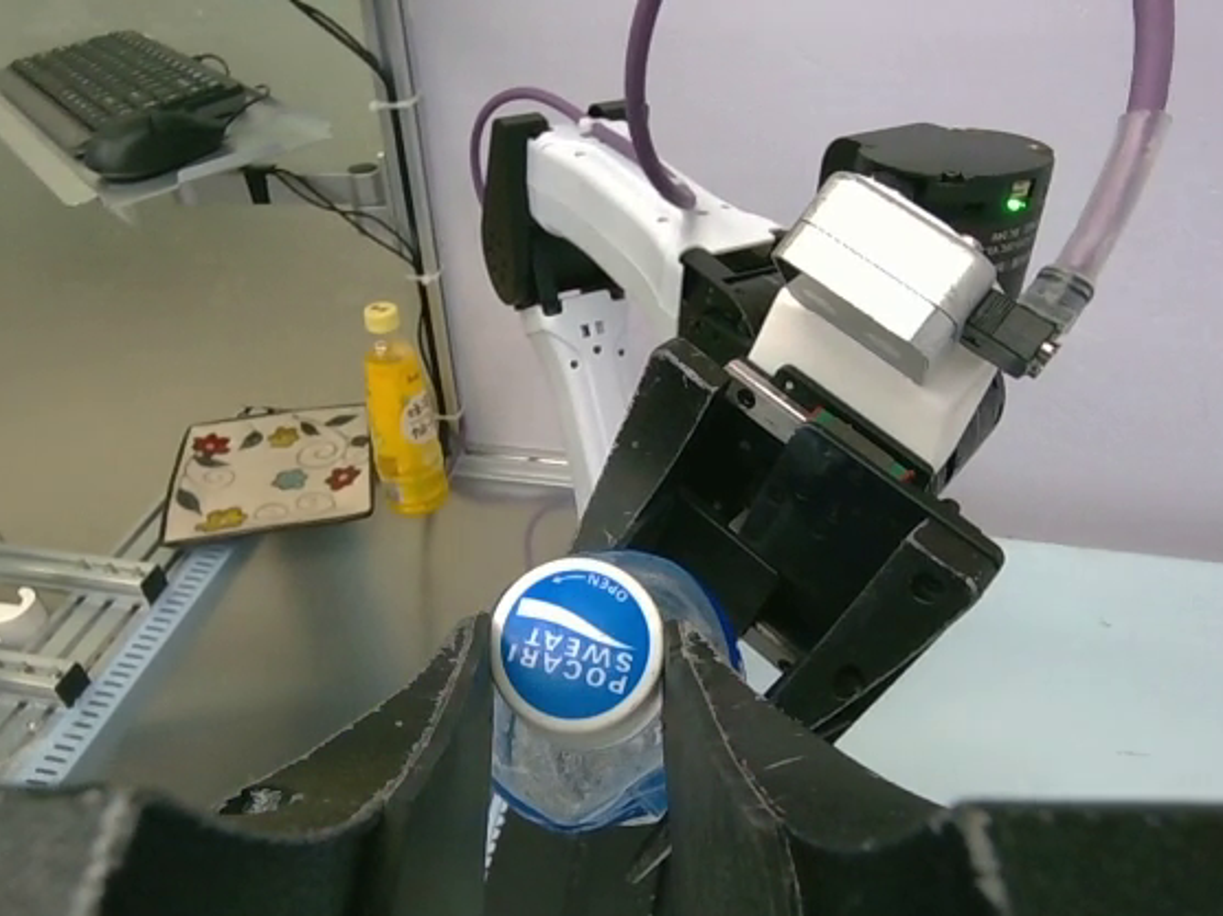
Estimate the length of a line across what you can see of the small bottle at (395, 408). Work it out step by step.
Actual size ≈ 6.2 cm
Opposite edges: (369, 413), (434, 402)
Apparent size = sqrt((434 - 369)^2 + (413 - 402)^2) = 66 px
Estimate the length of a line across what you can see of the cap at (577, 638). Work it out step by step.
Actual size ≈ 3.1 cm
Opposite edges: (577, 559), (577, 747)
Apparent size = 747 - 559 = 188 px
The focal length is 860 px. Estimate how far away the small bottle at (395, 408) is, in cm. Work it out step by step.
Distance = focal length * actual size / apparent size = 860 * 6.2 / 66 = 80.8 cm
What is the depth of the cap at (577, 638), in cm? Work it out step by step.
Distance = focal length * actual size / apparent size = 860 * 3.1 / 188 = 14.2 cm
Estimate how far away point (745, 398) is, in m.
0.233
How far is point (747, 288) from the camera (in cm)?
33.3
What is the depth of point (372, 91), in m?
0.725
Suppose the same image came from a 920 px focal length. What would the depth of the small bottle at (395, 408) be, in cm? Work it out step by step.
Distance = focal length * actual size / apparent size = 920 * 6.2 / 66 = 86.4 cm
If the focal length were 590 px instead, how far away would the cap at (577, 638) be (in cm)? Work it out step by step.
Distance = focal length * actual size / apparent size = 590 * 3.1 / 188 = 9.7 cm
